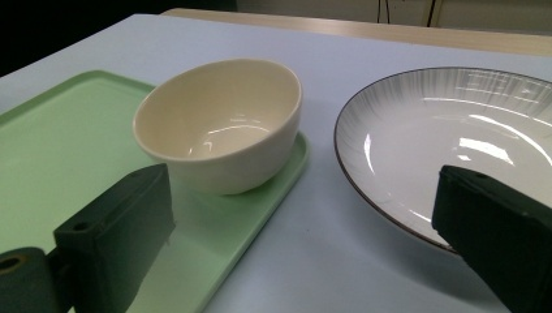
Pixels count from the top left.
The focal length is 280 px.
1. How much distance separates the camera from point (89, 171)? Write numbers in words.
Twenty-six centimetres
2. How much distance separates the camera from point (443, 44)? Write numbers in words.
Thirty-eight centimetres
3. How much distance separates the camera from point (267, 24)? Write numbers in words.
Fifty-two centimetres
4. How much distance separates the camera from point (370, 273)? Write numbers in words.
Sixteen centimetres
